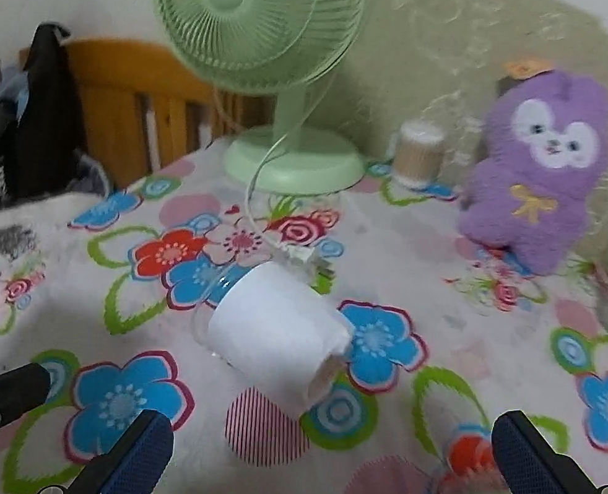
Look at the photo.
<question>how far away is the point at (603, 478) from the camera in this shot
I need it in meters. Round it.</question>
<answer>0.17 meters</answer>
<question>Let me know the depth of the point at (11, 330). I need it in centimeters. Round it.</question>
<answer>24 centimeters</answer>
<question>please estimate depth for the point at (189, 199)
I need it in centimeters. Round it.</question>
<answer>39 centimeters</answer>
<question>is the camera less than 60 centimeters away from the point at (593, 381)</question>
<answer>yes</answer>
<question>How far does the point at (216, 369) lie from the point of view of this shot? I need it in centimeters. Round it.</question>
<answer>24 centimeters</answer>
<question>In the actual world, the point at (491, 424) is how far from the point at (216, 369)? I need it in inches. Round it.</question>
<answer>7 inches</answer>
